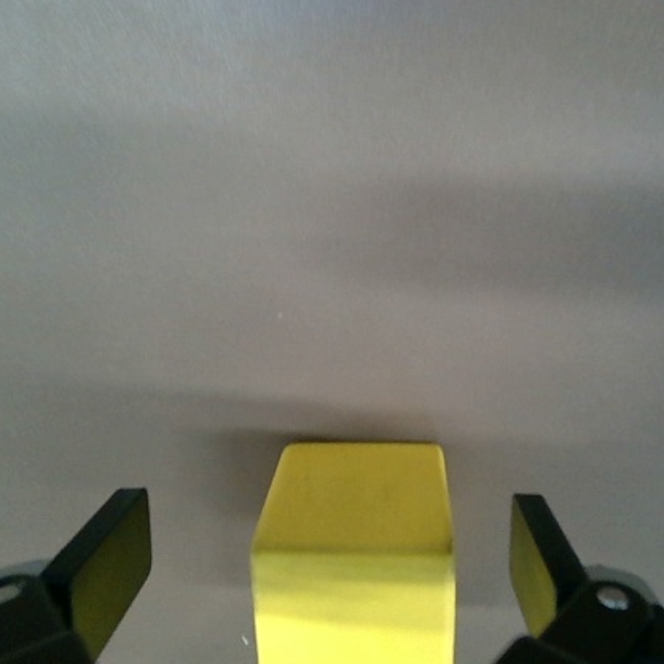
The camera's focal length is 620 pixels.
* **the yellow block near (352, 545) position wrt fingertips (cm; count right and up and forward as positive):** [+0.5, -0.2, -1.5]
